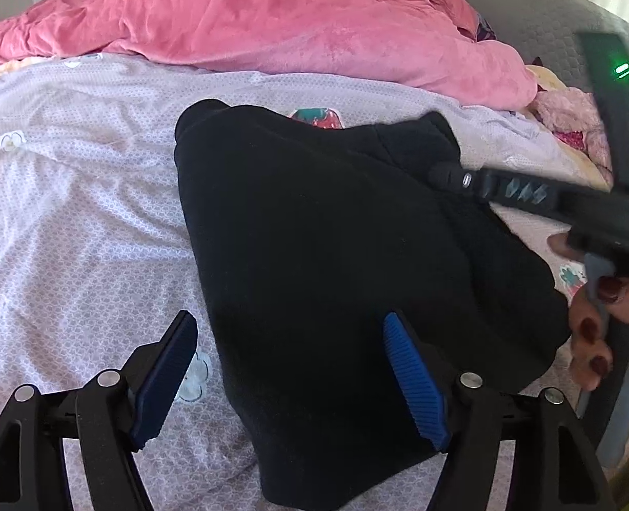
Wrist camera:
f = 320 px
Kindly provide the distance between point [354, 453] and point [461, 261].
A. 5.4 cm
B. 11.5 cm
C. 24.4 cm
B

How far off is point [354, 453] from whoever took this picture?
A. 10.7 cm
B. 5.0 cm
A

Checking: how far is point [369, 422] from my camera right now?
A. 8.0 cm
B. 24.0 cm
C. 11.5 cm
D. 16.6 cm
C

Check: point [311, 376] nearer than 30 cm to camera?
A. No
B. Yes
B

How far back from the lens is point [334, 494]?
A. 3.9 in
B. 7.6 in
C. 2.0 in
A

